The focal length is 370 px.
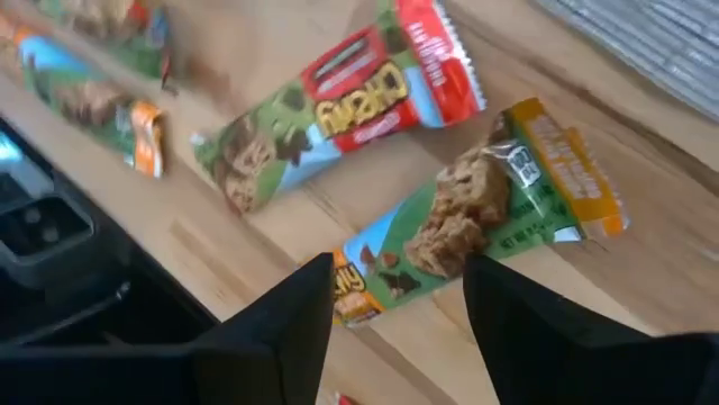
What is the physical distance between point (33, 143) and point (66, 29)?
0.125 m

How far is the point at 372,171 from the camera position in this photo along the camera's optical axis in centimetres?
13.4

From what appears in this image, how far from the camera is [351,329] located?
7.08 inches

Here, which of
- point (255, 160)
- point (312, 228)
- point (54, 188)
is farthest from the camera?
point (54, 188)

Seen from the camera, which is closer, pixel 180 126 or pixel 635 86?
pixel 635 86

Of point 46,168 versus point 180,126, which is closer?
point 180,126

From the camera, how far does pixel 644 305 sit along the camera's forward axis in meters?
0.107

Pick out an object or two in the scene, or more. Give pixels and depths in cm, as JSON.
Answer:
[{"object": "green-and-orange bar", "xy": [483, 214], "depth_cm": 10.7}, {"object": "red-and-green bar", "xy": [338, 107], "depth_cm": 11.5}]

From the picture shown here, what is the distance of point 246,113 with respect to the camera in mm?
139

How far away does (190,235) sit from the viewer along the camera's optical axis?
0.714ft

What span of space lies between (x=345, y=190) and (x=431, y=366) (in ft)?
0.289

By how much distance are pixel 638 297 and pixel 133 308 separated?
0.911ft

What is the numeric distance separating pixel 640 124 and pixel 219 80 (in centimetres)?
14.8

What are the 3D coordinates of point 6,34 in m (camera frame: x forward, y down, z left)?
(0.197, -0.092, 0.195)

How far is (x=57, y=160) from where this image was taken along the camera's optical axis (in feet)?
0.846

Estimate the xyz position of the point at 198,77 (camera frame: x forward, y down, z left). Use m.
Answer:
(0.158, -0.055, 0.073)

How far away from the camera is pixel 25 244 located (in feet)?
0.703

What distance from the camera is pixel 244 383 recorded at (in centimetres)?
4.8
